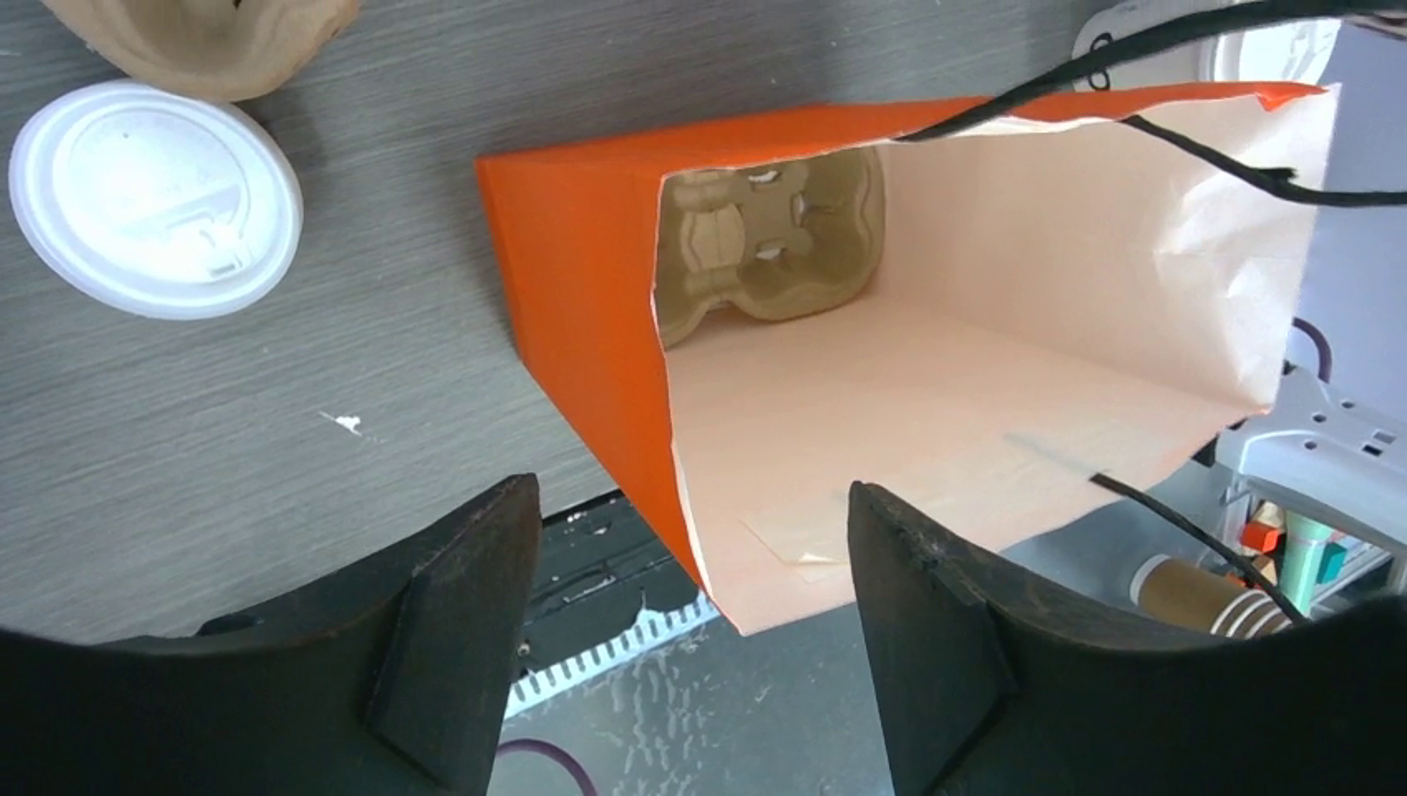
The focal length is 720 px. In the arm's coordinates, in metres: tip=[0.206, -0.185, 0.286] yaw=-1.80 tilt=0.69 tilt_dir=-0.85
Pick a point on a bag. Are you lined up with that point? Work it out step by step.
Bag: at (583, 282)
Going straight down, the gripper lands at: (477, 286)
Offset right in the picture: about 0.006 m
Offset up in the picture: about 0.029 m
Picture right, in the arm's axes = (cos(yaw), sin(yaw)) = (cos(-1.80), sin(-1.80)) = (-0.227, -0.974)
Picture up, in the arm's axes = (-sin(yaw), cos(yaw)) = (0.974, -0.227)
Move = offset right * picture right + offset up * picture up = 0.006 * (-0.227, -0.974) + 0.029 * (0.974, -0.227) = (0.027, -0.012) m
Goal = tip + move = (0.206, -0.185) + (0.027, -0.012) = (0.233, -0.197) m
Distance to move = sqrt(0.027^2 + (-0.012)^2) = 0.030 m
Lined up (within 0.02 m)? 0.030 >= 0.02, so no
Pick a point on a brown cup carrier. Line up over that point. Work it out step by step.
Brown cup carrier: at (769, 249)
Going straight down, the gripper lands at: (477, 286)
Offset right in the picture: about 0.168 m
Offset up in the picture: about 0.012 m
Picture right, in the arm's axes = (cos(yaw), sin(yaw)) = (cos(-1.80), sin(-1.80)) = (-0.227, -0.974)
Picture up, in the arm's axes = (-sin(yaw), cos(yaw)) = (0.974, -0.227)
Move = offset right * picture right + offset up * picture up = 0.168 * (-0.227, -0.974) + 0.012 * (0.974, -0.227) = (-0.026, -0.166) m
Goal = tip + move = (0.206, -0.185) + (-0.026, -0.166) = (0.180, -0.351) m
Distance to move = sqrt((-0.026)^2 + (-0.166)^2) = 0.168 m
Lined up before moving (within 0.02 m)? 0.168 >= 0.02, so no
